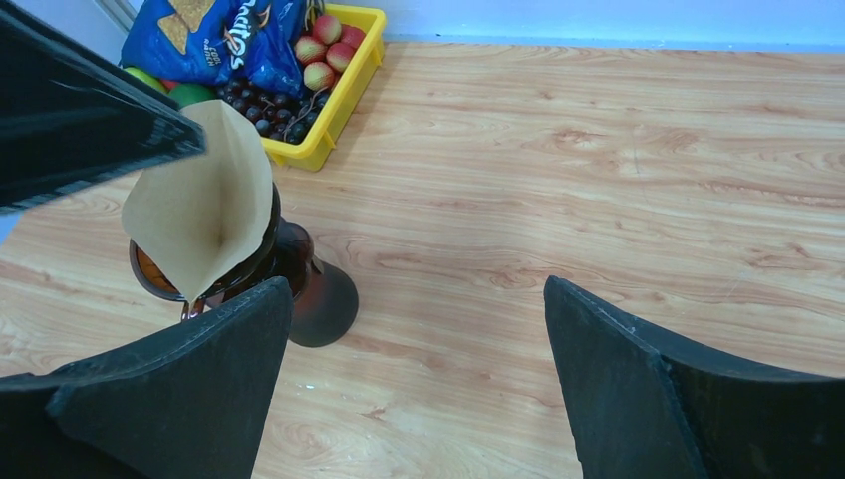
the brown paper coffee filter left-right offset from the gripper axis (metres; positive means right)	-0.123
the yellow tray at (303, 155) left-right offset from the gripper axis (metres; positive means right)	-0.128
the brown paper coffee filter offset from the gripper tips along pointing direction (metres)	0.082
the yellow tray ahead of fingertips along the tool axis (metres)	0.306
